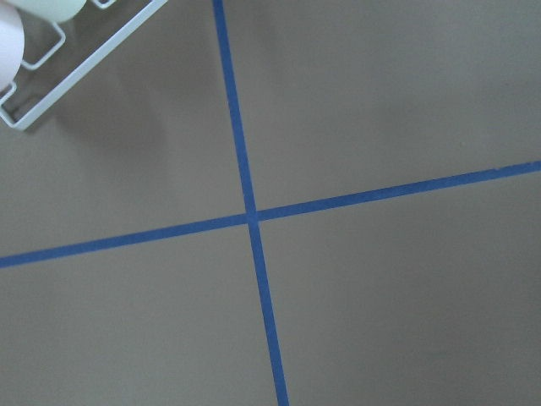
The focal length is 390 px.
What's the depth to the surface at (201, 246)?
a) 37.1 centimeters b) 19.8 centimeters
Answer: a) 37.1 centimeters
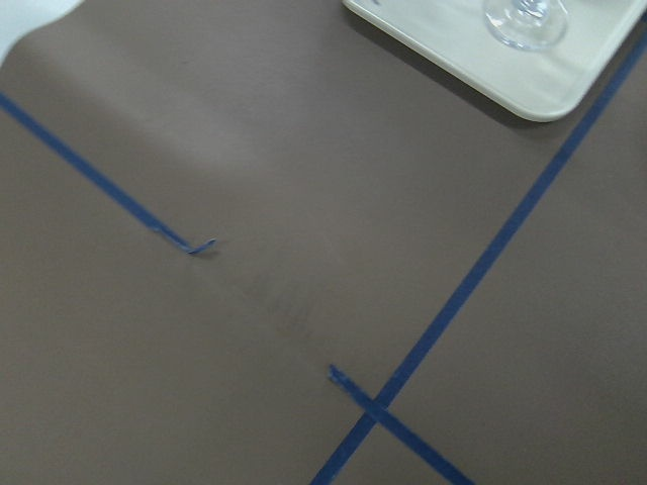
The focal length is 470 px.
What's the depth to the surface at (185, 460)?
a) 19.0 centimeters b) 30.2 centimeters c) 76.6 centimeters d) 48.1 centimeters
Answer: b) 30.2 centimeters
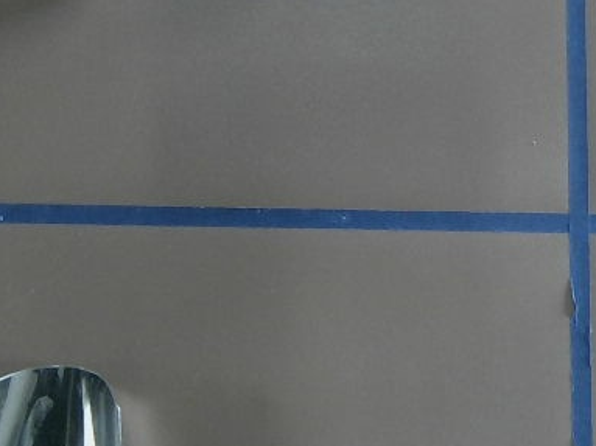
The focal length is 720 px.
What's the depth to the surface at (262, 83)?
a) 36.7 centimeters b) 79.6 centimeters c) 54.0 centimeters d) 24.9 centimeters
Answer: a) 36.7 centimeters
